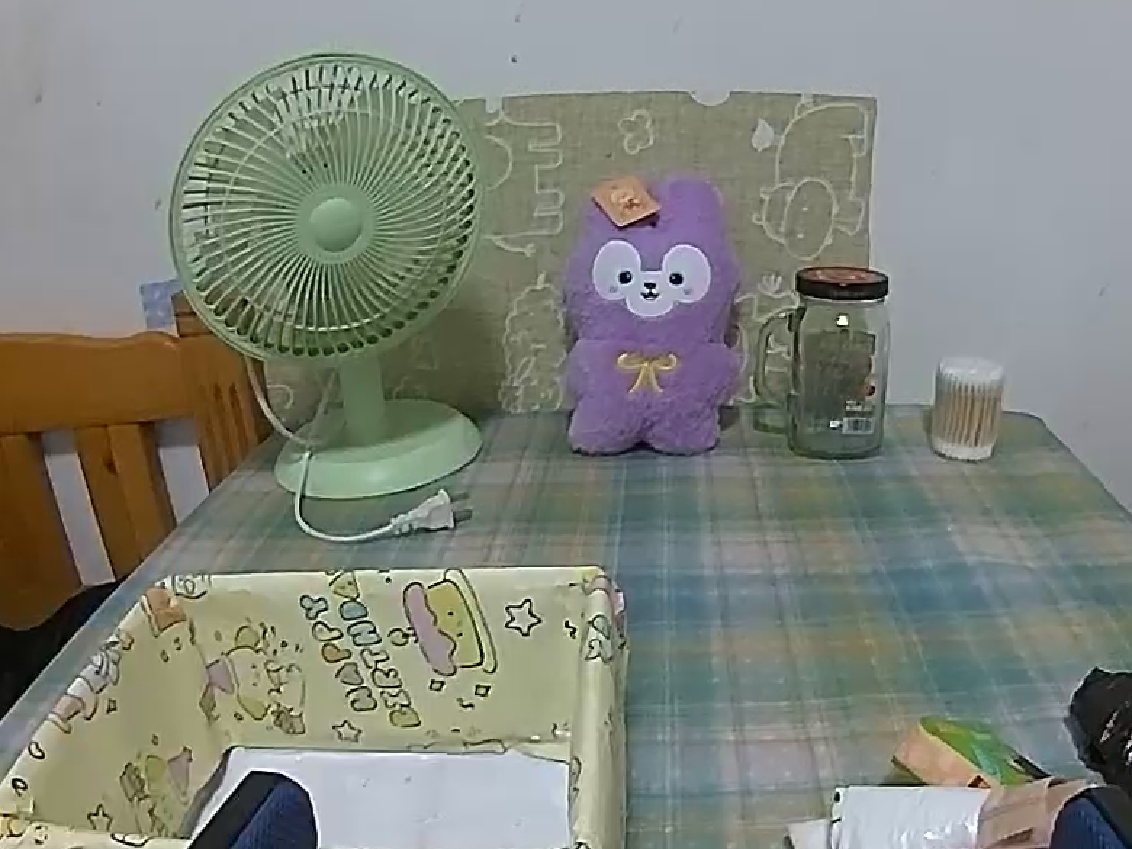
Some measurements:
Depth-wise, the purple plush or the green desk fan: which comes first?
the green desk fan
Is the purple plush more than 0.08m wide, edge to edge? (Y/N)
Y
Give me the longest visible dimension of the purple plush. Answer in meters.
approximately 0.185m
